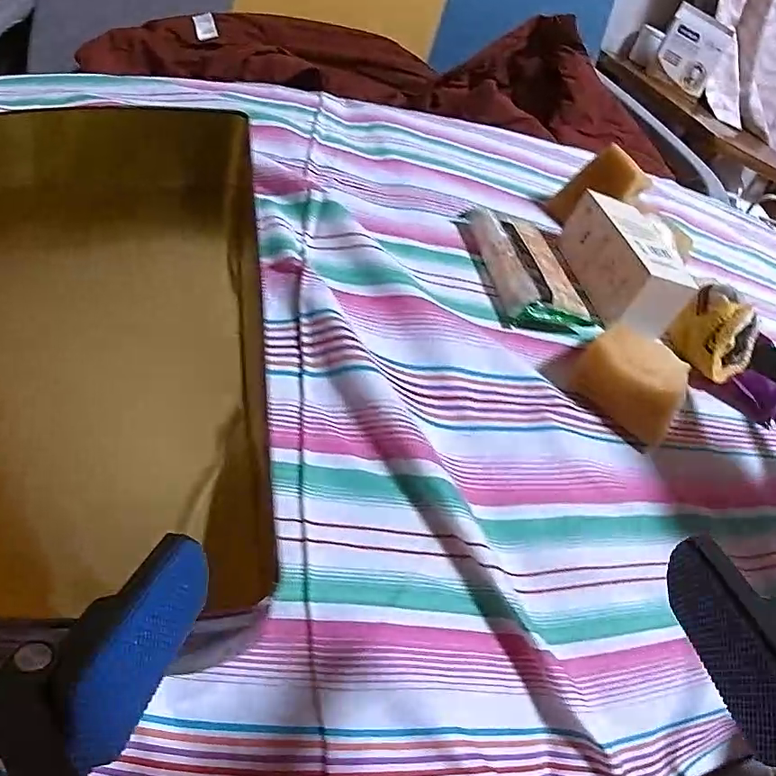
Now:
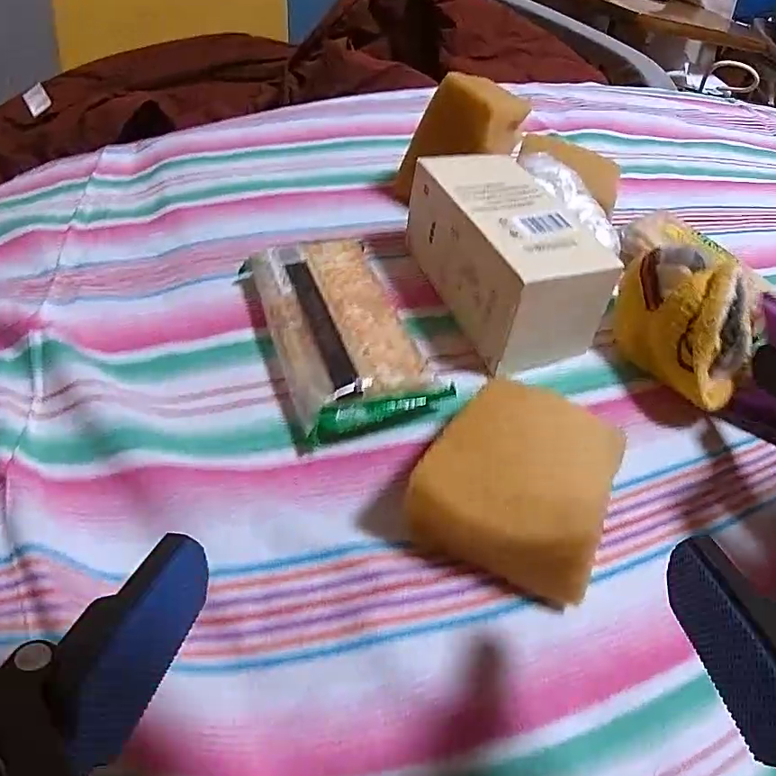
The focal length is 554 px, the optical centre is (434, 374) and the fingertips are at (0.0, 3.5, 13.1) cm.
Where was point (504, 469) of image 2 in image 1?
[636, 356]
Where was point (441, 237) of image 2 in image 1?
[592, 241]
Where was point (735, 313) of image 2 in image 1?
[746, 333]
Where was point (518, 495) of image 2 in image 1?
[647, 369]
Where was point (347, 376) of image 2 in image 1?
[546, 291]
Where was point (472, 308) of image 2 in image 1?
[603, 287]
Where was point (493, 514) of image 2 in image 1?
[636, 373]
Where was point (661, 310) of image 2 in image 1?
[705, 316]
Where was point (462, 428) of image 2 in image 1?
[611, 336]
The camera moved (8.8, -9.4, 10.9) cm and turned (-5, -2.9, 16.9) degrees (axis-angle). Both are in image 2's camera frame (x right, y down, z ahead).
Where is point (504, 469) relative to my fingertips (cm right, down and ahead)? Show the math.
In image 1: (636, 356)
Lens distortion: small
With the camera's turn undone = (636, 356) rotated by (5, 2.9, -16.9) degrees = (649, 243)
Shift in y = 243 - 469 = -226 px
Pixels from centre = 243 - 374 = -131 px
Depth = (focal length * move down - pixels from centre * move ahead) / shift = (554 * (-9.4) - (-131) * 10.9) / (-226) = (-5207.6 - (-1427.9)) / (-226) = -3779.7 / (-226) = 16.7 cm
Right of the camera = (x - centre x) * depth / focal length = (504 - 434) * 16.7 / 554 = 2.1 cm
Down from the camera = (y - centre y) * depth / focal length = (469 - 374) * 16.7 / 554 = 2.9 cm
From the fingertips = (right, down, depth) - fingertips = (2.1, 2.9, 16.7) - (0.0, 3.5, 13.1) = (2.1, -0.6, 3.6) cm
Between the fingers? no
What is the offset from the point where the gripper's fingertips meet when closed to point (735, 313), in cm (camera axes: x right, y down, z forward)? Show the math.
In image 1: (746, 333)
Lens distortion: too large to triangulate
Estimated depth ~ 20.8 cm
Right of the camera ~ 12.7 cm
Down from the camera ~ -2.6 cm
From the fingertips = (right, down, depth) - fingertips = (12.7, -2.6, 20.8) - (0.0, 3.5, 13.1) = (12.7, -6.1, 7.7) cm
Between the fingers? no
